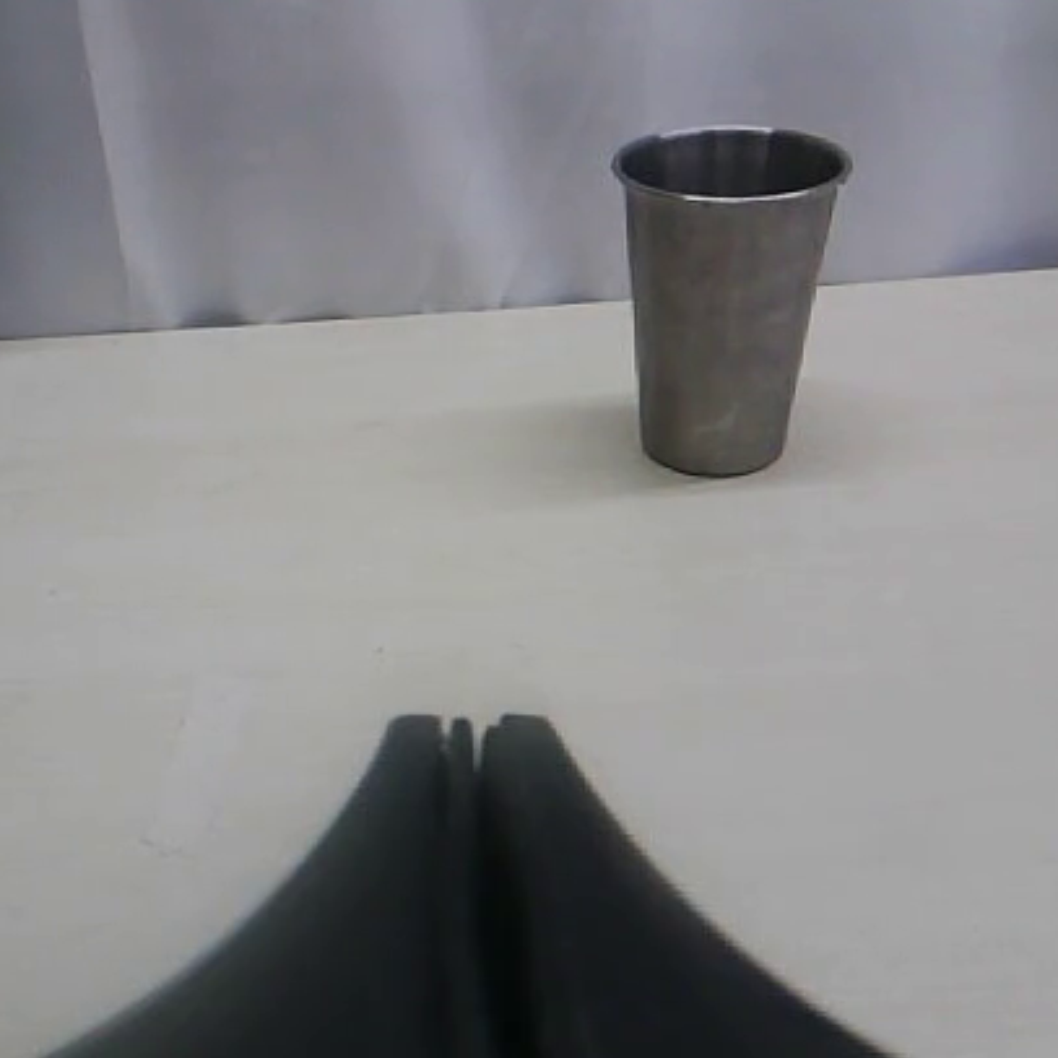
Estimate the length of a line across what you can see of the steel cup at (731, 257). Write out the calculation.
True span ≈ 14.1 cm
Opposite edges: (731, 128), (731, 477)
Apparent span = 477 - 128 = 349 px
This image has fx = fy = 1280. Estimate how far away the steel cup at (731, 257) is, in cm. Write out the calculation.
Depth = focal length * true span / apparent span = 1280 * 14.1 / 349 = 51.7 cm
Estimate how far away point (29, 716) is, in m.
0.419
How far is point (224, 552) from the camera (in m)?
0.496
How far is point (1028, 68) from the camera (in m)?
0.643
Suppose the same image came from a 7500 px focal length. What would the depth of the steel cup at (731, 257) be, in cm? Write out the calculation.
Depth = focal length * true span / apparent span = 7500 * 14.1 / 349 = 303.0 cm
